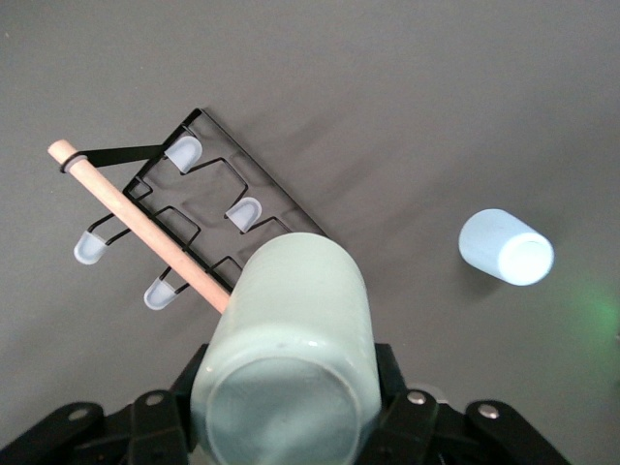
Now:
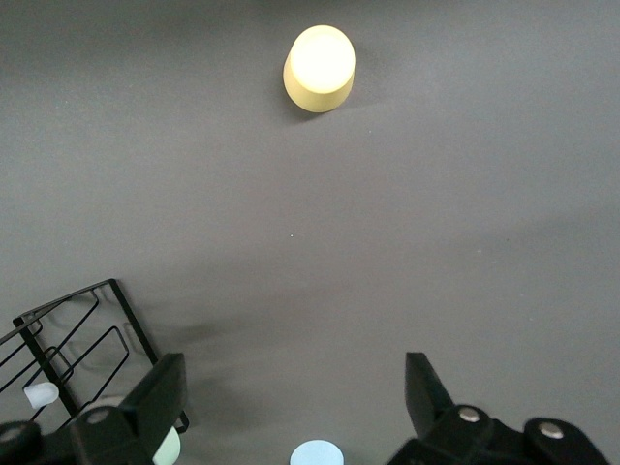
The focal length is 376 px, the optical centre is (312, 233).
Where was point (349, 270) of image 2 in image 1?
[409, 56]
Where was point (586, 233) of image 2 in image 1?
out of view
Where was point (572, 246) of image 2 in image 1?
out of view
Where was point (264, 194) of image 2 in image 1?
out of view
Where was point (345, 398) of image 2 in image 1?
[443, 218]
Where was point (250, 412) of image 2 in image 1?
hidden
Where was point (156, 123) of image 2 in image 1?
out of view
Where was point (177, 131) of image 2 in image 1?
out of view
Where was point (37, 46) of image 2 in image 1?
out of view
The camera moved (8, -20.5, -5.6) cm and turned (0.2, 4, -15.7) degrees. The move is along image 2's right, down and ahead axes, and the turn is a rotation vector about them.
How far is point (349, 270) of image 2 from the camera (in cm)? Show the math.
Same point in image 1: (409, 56)
Lens distortion: small
Corrected for the turn = (409, 56) rotated by (-0.2, -4, 15.7) degrees = (425, 90)
Parallax in y = 90 - 270 = -180 px
Pixels from centre = 90 - 233 = -143 px
Depth = (focal length * move down - pixels from centre * move ahead) / parallax = (376 * (-20.5) - (-143) * (-5.6)) / (-180) = (-7708 - 800.8) / (-180) = -8508.8 / (-180) = 47.3 cm
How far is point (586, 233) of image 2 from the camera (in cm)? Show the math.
Same point in image 1: out of view, so can't triangulate
Depth by eye ≈ 47.0 cm
